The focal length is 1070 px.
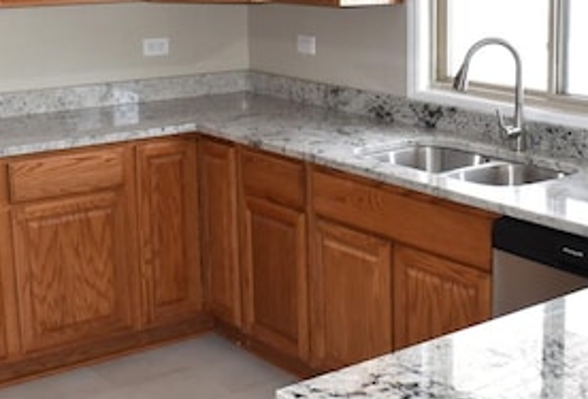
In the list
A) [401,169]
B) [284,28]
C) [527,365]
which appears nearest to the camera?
[527,365]

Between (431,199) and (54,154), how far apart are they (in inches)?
61.1

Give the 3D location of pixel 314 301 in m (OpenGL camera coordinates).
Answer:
(0.08, -0.36, -3.91)

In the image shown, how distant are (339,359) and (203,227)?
0.95 m

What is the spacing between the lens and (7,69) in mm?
4596

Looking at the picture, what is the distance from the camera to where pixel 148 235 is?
14.3 feet

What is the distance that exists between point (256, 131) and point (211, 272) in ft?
2.18

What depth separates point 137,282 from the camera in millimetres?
4363

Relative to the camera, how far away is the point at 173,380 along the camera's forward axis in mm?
4148

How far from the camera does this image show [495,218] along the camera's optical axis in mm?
3025

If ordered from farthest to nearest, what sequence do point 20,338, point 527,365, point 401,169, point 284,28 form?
point 284,28 → point 20,338 → point 401,169 → point 527,365

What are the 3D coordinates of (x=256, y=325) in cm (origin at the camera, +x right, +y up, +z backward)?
(-14, -48, -426)

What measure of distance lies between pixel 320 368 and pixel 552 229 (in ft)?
4.47

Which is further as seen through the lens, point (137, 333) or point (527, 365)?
point (137, 333)

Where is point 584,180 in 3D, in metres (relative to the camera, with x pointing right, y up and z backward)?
(0.89, 0.06, -3.23)

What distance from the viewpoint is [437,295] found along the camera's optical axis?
330cm

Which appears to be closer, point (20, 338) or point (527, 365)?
point (527, 365)

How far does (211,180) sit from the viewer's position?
4.35 m

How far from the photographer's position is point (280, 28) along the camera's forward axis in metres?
4.96

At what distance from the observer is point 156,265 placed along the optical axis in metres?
4.39

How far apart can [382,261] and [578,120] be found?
805 millimetres

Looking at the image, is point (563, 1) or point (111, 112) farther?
point (111, 112)

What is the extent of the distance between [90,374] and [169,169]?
82 cm
